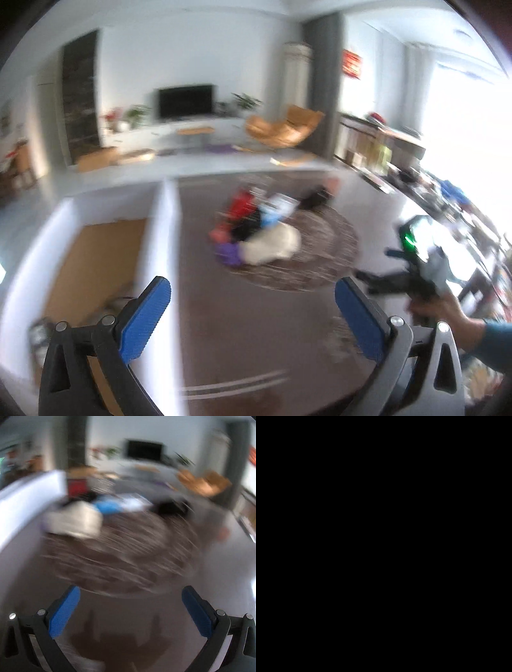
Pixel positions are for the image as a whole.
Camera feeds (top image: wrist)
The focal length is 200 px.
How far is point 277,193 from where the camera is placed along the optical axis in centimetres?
60.7

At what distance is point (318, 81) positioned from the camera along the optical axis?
2.267 meters

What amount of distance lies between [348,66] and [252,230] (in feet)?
9.468

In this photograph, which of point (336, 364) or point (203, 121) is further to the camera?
point (203, 121)

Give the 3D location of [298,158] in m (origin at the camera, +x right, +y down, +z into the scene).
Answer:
(0.651, -0.837, 2.510)

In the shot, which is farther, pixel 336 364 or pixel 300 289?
pixel 300 289

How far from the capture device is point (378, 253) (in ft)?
1.323

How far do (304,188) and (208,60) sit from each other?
2867 mm

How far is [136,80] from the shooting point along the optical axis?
6.711ft

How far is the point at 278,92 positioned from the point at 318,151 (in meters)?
1.196

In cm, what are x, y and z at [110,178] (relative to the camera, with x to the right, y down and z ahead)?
(-171.4, -52.0, 192.4)

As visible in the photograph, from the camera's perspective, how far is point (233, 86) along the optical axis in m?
2.528

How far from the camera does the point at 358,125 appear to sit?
2194mm

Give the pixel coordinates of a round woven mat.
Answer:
(316,259)

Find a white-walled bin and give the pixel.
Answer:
(157, 242)

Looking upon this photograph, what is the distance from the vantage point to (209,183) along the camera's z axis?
0.653 meters

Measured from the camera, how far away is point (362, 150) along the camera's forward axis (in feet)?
7.579

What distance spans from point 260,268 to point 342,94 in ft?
9.267

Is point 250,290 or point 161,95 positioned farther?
point 161,95

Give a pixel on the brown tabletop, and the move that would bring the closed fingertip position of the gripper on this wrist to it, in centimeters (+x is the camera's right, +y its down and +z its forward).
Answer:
[242, 326], offset (-1.1, 13.0, 14.5)
